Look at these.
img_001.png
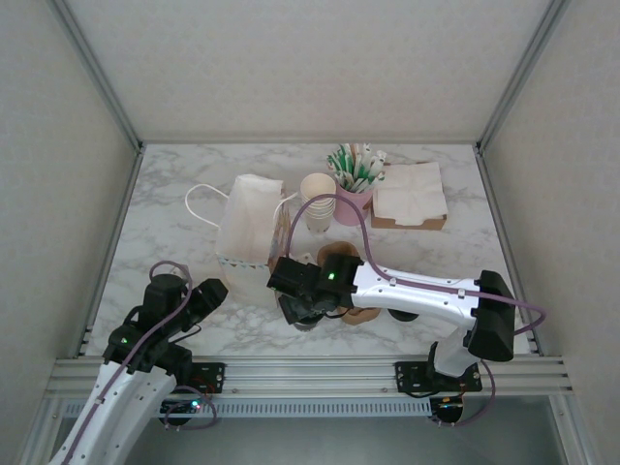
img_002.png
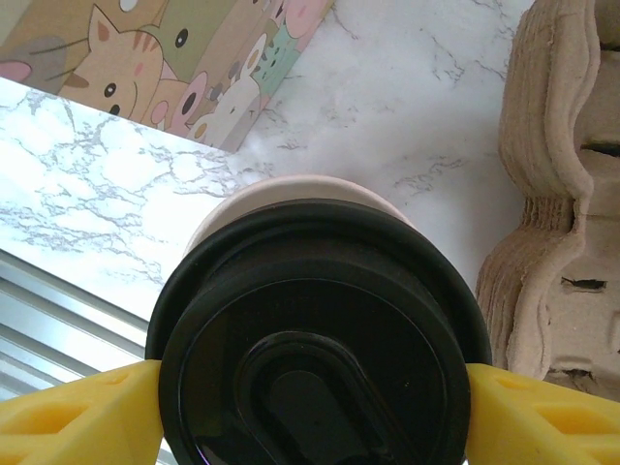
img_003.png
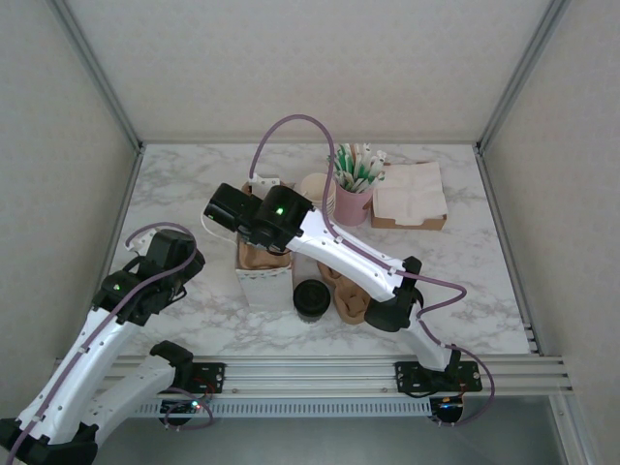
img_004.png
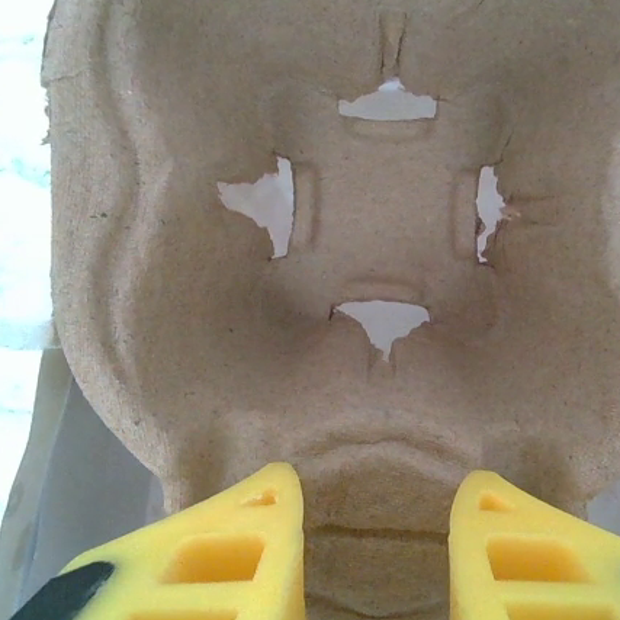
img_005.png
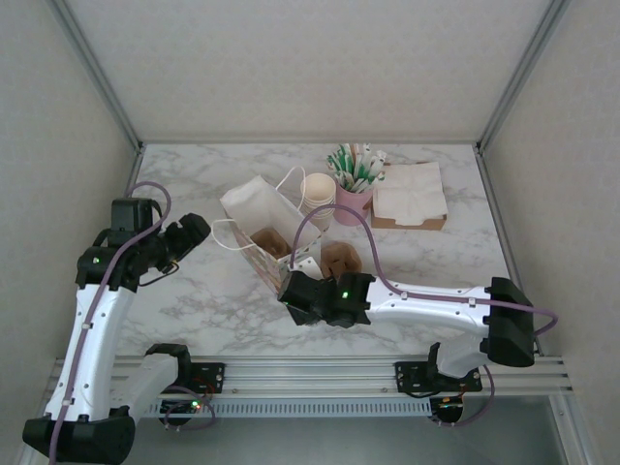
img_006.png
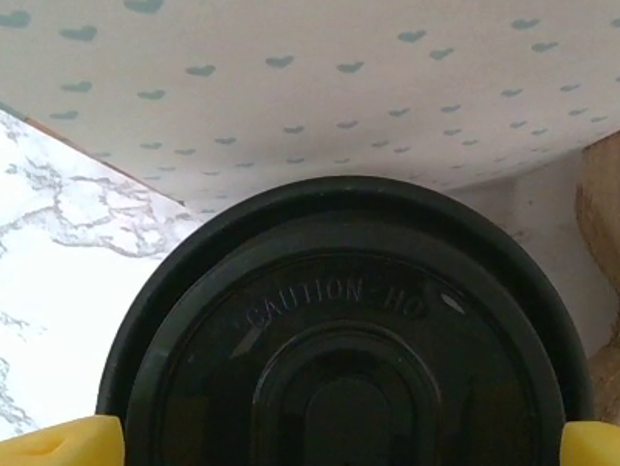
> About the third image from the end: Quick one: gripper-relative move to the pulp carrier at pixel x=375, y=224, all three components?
Looks like 0.001 m left, 0.025 m up and 0.063 m forward.
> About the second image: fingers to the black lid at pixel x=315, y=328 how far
I'd put it at 0.019 m.
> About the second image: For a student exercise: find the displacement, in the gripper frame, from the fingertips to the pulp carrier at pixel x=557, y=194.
Looks like 0.099 m right, 0.021 m up and 0.078 m forward.
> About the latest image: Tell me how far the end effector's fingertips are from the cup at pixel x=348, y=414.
Approximately 0.005 m.
